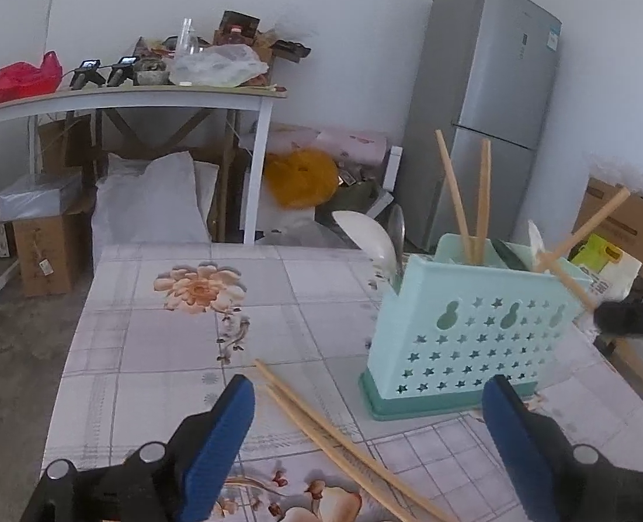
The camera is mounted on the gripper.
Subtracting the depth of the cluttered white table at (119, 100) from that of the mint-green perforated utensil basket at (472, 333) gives -0.515 m.
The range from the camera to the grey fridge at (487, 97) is 1.553 m.
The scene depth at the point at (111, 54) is 1.596 m.
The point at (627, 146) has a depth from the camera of 1.170 m.
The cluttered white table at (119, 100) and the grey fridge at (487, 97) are 1.619 m apart.
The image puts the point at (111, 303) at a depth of 0.351 m.
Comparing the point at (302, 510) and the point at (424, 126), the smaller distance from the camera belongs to the point at (302, 510).
